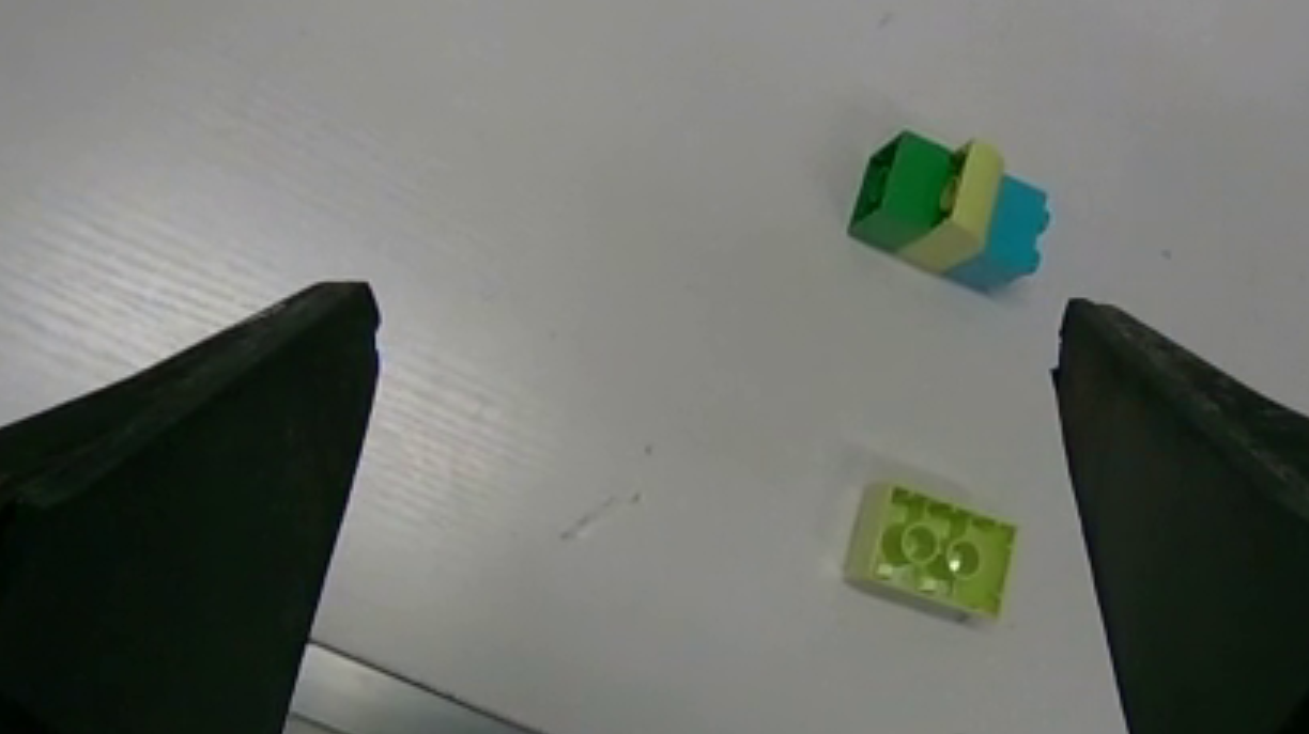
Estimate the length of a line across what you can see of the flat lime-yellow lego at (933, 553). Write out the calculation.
Real size ≈ 5.2 cm
Endpoints: (856, 527), (1005, 577)
Size in the image = √((1005 - 856)² + (577 - 527)²) = 157 px
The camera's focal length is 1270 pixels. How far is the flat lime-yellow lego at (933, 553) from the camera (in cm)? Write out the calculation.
Depth = focal length · real size / size in the image = 1270 · 5.2 / 157 = 42.1 cm
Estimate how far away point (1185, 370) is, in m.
0.12
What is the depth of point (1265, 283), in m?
0.49
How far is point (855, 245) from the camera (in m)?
0.44
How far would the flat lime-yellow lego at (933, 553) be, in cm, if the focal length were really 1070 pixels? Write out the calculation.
Depth = focal length · real size / size in the image = 1070 · 5.2 / 157 = 35.4 cm
